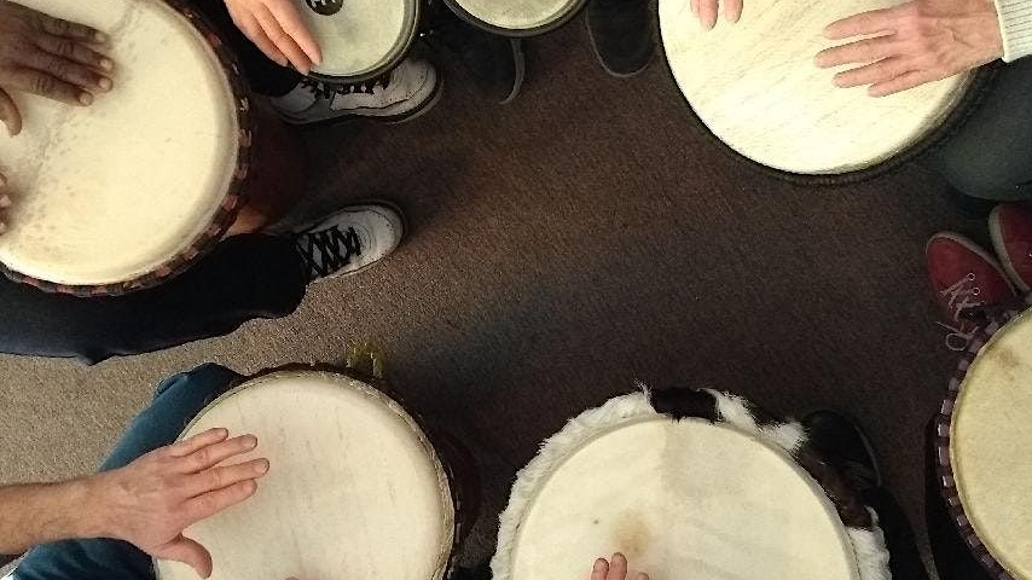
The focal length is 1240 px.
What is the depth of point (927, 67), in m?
1.219
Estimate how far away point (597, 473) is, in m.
1.308
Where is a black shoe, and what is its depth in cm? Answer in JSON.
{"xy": [621, 25], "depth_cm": 164.9}
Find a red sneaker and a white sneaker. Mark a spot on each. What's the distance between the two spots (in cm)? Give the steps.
Red sneaker: at (963, 285), depth ~ 159.3 cm
White sneaker: at (365, 97), depth ~ 167.4 cm
Difference across the image ~ 82.2 cm
Depth difference = 167.4 - 159.3 = 8.1 cm
Distance = sqrt(difference across the image**2 + depth difference**2) = sqrt(82.2**2 + 8.1**2) = 82.6 cm
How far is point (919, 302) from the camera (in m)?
1.666
